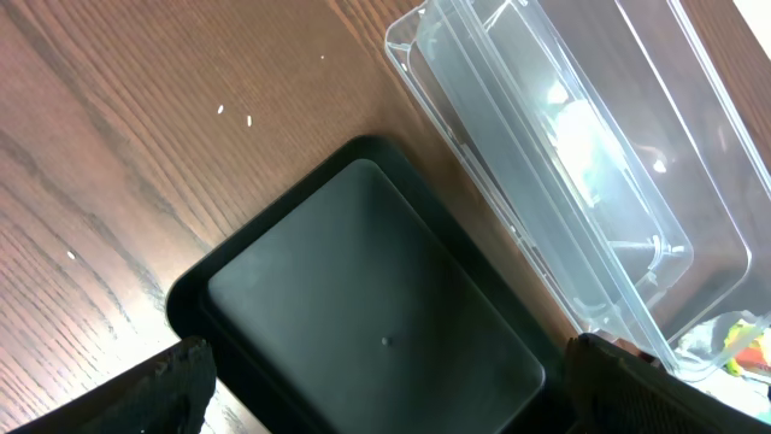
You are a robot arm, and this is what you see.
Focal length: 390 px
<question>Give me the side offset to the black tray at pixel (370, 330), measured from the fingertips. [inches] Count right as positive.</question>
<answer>-0.5</answer>
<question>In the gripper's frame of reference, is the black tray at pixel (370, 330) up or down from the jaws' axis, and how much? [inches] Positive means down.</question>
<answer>5.5</answer>
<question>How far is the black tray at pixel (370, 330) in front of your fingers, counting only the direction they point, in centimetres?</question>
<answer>16.3</answer>
